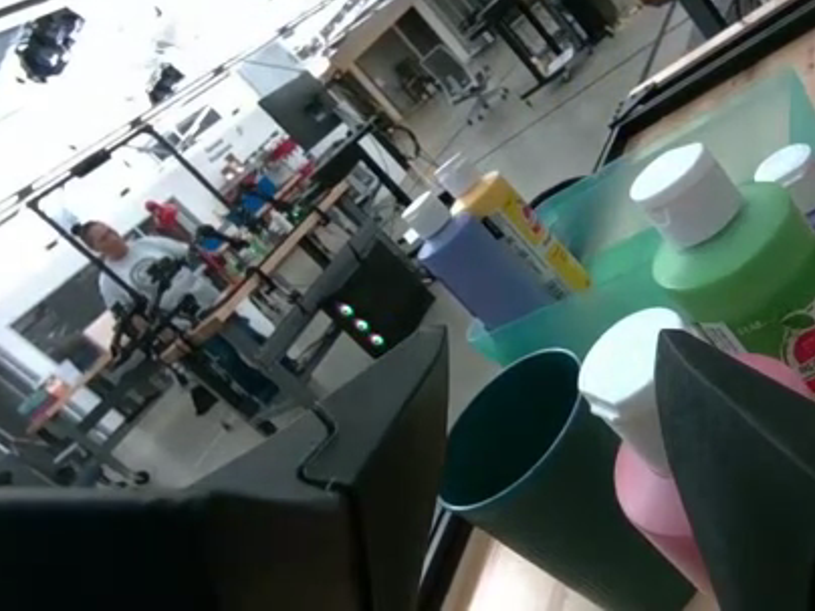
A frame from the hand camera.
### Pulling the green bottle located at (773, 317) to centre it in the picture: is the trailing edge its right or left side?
Right.

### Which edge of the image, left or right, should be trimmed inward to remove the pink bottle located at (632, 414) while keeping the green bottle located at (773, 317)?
Left.

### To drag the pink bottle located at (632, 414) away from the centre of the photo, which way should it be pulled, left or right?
Right.

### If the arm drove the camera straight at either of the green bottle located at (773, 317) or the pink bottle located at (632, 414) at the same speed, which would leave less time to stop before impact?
The pink bottle.

